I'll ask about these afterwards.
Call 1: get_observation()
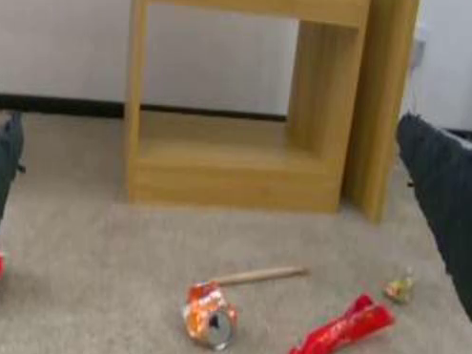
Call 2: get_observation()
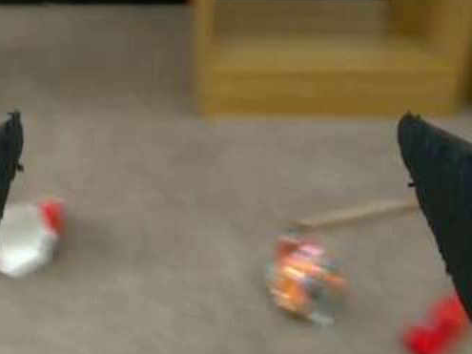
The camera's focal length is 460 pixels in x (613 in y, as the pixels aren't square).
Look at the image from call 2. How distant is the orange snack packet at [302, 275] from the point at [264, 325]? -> ~7.4 cm
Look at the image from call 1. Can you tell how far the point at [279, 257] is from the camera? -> ~107.2 cm
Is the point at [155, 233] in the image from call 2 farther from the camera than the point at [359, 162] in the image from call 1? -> no
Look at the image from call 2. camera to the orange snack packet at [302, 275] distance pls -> ~66.2 cm
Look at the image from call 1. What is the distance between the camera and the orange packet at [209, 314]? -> ~78.4 cm
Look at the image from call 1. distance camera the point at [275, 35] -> ~175.7 cm
